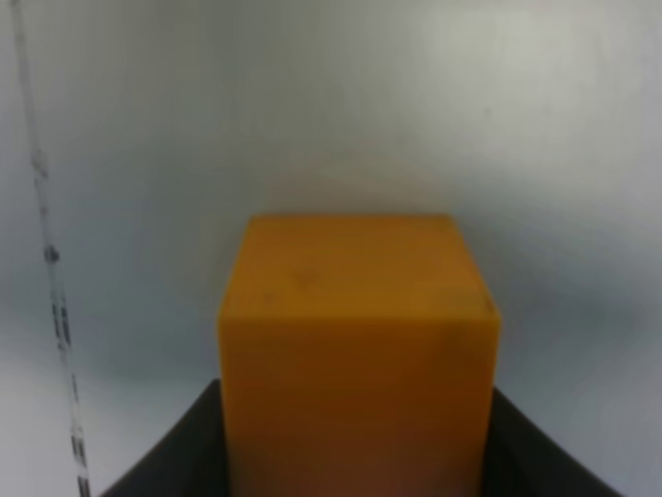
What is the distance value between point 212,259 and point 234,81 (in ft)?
0.133

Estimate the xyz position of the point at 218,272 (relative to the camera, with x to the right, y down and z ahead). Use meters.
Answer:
(-0.026, 0.006, 0.146)

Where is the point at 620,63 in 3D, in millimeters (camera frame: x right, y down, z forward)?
(56, -35, 122)

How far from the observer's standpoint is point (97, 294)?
0.150 meters

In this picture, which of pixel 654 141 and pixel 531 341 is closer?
pixel 654 141

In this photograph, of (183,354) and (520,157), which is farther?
(183,354)

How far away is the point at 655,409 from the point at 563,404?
2.2 cm

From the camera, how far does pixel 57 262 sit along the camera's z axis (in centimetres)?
14.7

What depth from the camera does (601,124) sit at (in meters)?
0.128

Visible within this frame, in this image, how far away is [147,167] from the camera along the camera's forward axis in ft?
0.453

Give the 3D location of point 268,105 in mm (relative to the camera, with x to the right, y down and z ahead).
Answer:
(-13, -29, 131)

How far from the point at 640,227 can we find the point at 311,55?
0.259 feet

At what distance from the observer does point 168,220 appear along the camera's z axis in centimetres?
14.3

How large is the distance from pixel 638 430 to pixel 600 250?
53 millimetres

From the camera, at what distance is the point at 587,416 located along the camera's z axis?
0.524 feet

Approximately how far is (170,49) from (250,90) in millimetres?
18

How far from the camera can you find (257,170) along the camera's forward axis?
137 mm

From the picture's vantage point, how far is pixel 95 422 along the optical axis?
167 mm

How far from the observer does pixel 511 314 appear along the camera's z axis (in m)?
0.148
